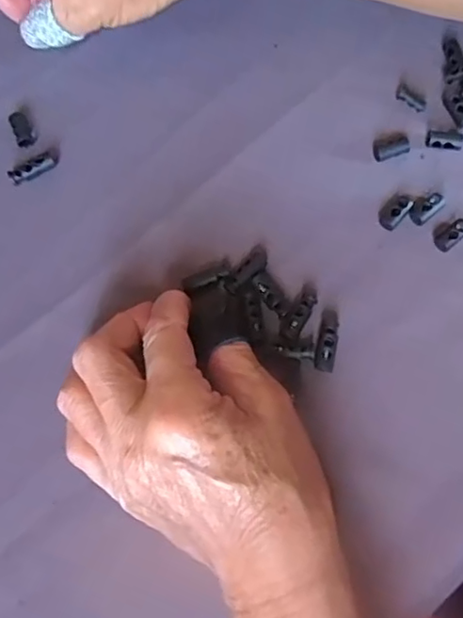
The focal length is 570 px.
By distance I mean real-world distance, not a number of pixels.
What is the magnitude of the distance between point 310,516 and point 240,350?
0.236 feet

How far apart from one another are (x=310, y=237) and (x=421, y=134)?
8.6cm

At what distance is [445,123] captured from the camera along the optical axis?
309mm

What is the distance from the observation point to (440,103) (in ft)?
1.03

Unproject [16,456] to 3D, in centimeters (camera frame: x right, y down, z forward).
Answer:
(-9.9, 6.8, 27.3)

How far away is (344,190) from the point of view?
30.4cm

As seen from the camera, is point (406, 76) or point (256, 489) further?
point (406, 76)

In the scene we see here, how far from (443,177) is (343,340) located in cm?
10.8

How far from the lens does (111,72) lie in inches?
12.90

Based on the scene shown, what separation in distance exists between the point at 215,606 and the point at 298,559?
0.197 feet

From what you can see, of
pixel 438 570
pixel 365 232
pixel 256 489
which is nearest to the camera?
pixel 256 489

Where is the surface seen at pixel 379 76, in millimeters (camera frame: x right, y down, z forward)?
(85, -133, 320)

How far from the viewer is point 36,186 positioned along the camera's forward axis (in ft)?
0.99

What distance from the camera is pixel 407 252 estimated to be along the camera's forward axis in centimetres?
29.3

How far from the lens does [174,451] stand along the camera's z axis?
213 millimetres

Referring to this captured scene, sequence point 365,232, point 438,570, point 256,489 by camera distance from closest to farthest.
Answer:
1. point 256,489
2. point 438,570
3. point 365,232

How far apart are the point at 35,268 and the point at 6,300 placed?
21mm

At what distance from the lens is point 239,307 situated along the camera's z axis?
0.28 m

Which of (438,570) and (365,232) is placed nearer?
(438,570)

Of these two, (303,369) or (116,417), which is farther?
(303,369)

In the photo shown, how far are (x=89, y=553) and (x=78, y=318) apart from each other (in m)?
0.11

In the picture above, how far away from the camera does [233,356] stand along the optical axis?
0.25m

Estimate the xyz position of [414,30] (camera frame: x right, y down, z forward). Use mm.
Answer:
(107, -163, 325)
